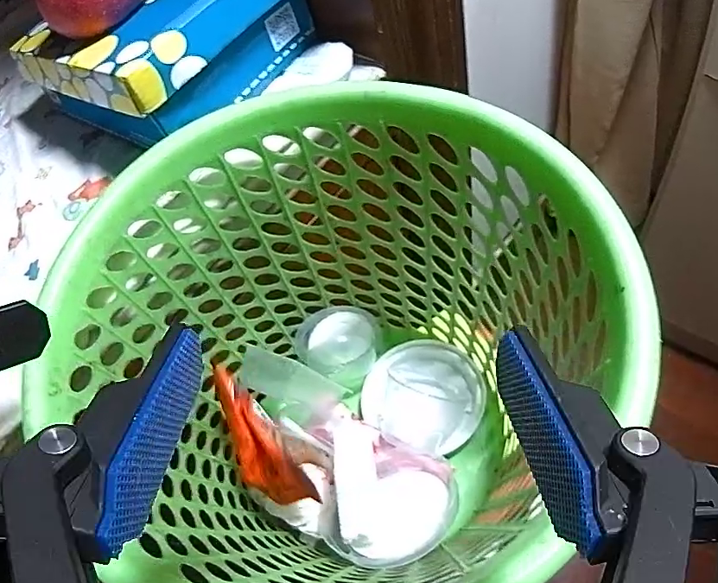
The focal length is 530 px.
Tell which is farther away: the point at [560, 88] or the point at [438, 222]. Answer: The point at [560, 88] sits farther back.
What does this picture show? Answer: A robot gripper with blue pads is open over a green plastic basket that has clear containers, an orange wrapper and other litter at the bottom.
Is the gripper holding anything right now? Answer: No, its jaws are open with nothing between them.
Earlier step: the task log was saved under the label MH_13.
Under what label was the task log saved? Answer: The task log was saved under the label MH_13.
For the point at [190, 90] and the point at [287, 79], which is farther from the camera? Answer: the point at [287, 79]
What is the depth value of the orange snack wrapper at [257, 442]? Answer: Maybe 304 millimeters.
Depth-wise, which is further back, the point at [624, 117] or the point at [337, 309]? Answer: The more distant is the point at [624, 117].
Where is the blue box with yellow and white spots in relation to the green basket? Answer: Next to it, behind and to the left
